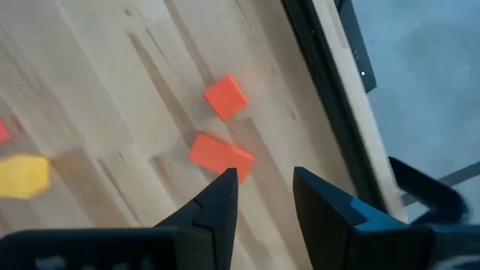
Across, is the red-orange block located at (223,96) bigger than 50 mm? Nope
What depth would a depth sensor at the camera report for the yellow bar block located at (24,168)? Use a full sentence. The camera depth at the yellow bar block located at (24,168) is 219 mm.
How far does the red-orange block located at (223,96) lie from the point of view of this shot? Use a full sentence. The range from the camera to the red-orange block located at (223,96) is 210 mm.
